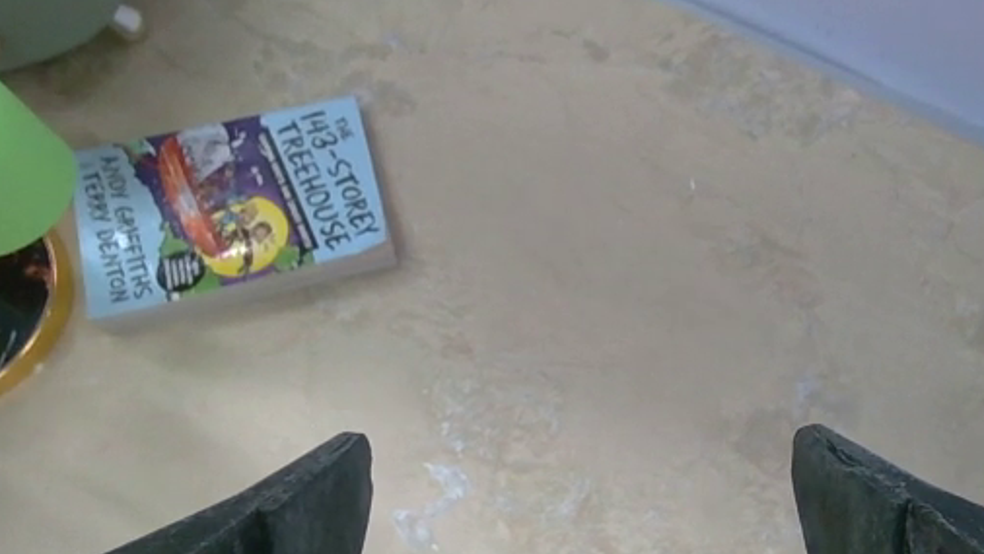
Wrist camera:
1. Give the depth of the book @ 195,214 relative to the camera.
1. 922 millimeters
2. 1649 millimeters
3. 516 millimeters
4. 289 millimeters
3
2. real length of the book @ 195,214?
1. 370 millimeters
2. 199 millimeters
2
